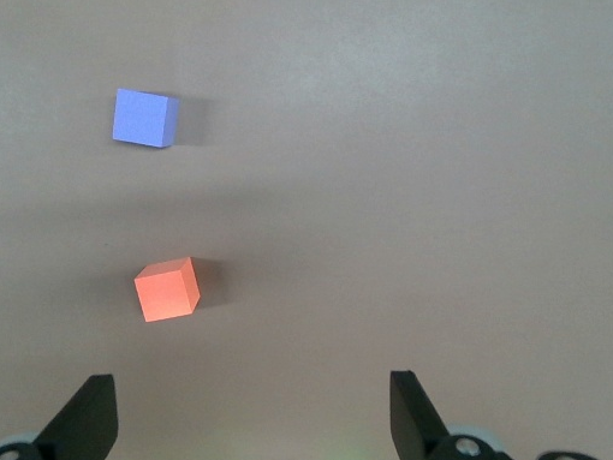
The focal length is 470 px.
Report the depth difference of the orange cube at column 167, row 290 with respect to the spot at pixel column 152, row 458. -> roughly -5.6 inches
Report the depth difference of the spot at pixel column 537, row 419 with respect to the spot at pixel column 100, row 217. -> roughly 3.9 inches
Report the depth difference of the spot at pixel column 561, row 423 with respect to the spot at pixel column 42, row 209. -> roughly 4.3 inches
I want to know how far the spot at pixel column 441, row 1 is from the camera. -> roughly 23.0 inches
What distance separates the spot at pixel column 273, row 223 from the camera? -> roughly 25.5 inches
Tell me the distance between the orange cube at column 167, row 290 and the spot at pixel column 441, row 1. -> roughly 20.0 inches
